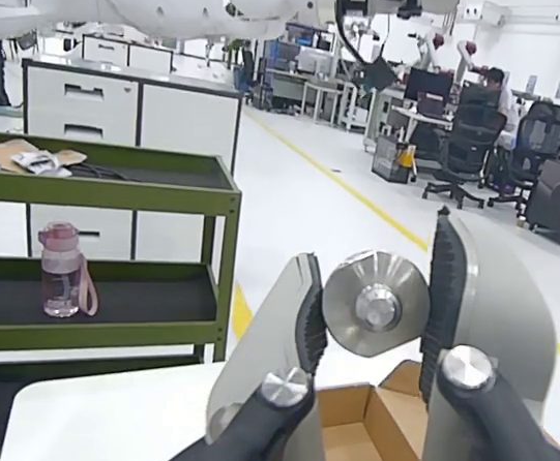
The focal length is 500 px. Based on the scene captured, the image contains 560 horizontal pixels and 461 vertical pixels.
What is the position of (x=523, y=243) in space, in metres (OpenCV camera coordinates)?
(1.668, 0.076, 3.222)

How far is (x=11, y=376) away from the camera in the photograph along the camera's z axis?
143.9 cm

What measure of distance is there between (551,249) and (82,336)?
305.3cm

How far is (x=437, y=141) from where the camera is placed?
4.288 meters

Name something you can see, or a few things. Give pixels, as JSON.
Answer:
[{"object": "green cart", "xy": [15, 249]}]

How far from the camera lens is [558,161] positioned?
11.008 ft

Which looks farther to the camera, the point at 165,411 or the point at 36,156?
the point at 36,156

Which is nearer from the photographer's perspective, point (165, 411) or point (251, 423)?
point (251, 423)

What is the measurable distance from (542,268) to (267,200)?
183.9 cm

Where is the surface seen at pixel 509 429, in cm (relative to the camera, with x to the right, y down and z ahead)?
(3.5, 3.2, 7.1)

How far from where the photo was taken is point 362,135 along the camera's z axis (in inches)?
233.85

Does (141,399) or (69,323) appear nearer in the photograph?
(141,399)

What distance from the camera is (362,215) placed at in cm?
333.0

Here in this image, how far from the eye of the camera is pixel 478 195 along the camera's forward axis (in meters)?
4.193

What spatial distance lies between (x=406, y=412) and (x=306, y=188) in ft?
10.390

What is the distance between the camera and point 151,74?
6.202ft

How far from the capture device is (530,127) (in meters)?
4.029

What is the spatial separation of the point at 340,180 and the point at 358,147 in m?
1.502
